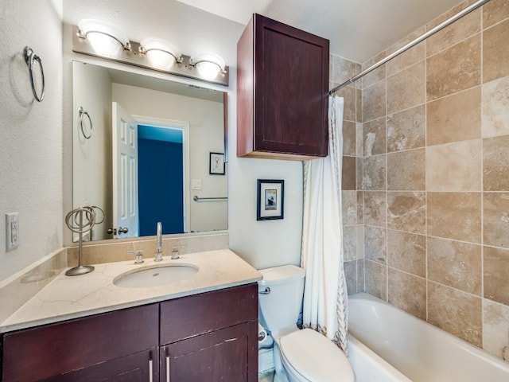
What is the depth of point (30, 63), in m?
0.882
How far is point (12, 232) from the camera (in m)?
0.776
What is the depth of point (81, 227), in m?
1.146
